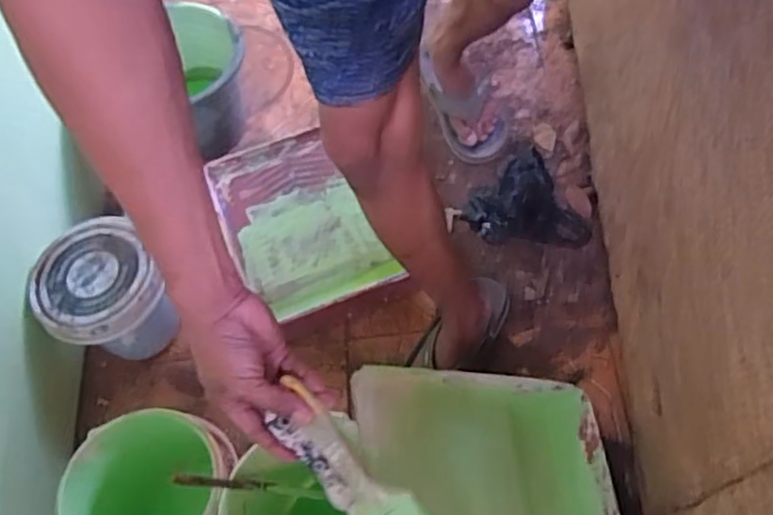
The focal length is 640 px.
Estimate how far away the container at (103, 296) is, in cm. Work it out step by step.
Edge pixels: (27, 301), (172, 302)
Real size ≈ 21.0 cm
Size in the image = √((172 − 27)² + (302 − 301)²) = 145 px
Depth = focal length × real size ÷ size in the image = 640 × 21.0 ÷ 145 = 92.7 cm
